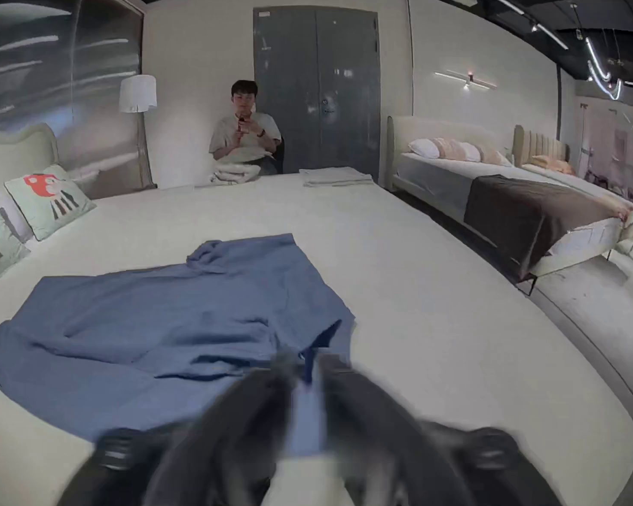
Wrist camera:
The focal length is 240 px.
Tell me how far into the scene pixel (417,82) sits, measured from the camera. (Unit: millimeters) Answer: 2362 mm
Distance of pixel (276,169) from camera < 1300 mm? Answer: no
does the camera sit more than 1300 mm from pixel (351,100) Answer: yes
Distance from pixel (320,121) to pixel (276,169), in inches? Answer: 49.9 in
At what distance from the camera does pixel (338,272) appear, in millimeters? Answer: 408 mm
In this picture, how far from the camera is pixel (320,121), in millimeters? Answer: 2516 mm
